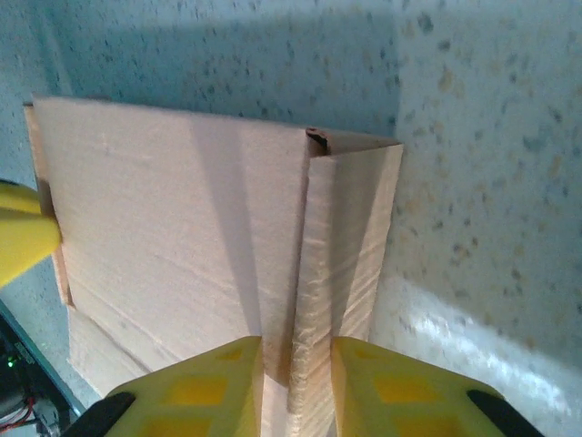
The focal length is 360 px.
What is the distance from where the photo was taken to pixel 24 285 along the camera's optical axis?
0.368 metres

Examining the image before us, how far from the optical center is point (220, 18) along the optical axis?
5.12 inches

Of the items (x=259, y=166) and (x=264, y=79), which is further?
(x=264, y=79)

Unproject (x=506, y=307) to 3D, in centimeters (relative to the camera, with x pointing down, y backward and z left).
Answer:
(2.3, -9.4, -5.7)

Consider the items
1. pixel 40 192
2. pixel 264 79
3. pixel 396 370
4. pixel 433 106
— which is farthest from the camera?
pixel 40 192

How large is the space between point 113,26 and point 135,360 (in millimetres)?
156

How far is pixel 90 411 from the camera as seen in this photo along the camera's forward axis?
0.192 ft

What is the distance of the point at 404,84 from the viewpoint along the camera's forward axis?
9.7 centimetres

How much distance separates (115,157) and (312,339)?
3.58 inches

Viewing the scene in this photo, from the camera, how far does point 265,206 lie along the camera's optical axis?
8.4 cm

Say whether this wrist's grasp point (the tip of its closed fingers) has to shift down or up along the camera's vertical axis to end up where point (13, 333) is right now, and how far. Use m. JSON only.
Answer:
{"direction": "down", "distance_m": 0.104}

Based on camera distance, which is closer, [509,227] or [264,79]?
[509,227]

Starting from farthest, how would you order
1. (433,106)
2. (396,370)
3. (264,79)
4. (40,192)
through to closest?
(40,192)
(264,79)
(433,106)
(396,370)

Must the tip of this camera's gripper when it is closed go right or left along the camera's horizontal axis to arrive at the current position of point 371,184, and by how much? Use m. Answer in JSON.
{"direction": "right", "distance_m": 0.018}

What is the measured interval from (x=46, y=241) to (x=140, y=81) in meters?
0.085

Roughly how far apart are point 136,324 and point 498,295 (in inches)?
4.96

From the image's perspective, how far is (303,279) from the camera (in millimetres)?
81

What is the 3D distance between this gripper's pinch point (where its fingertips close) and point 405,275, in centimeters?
4.1

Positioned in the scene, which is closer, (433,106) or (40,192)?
(433,106)

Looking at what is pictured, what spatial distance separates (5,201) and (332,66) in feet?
0.533

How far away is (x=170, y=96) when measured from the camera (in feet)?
0.516

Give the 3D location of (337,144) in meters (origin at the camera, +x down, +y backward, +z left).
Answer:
(-0.017, -0.076, -0.010)

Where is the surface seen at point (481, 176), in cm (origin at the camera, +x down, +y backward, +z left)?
(-1.2, -9.1, -4.8)

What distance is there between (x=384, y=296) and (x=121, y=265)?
0.098 m

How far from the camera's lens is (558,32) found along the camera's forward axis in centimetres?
7.5

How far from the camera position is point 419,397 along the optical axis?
0.229 feet

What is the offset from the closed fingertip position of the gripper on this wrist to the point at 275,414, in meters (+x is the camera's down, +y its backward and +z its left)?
(0.019, -0.006, 0.006)
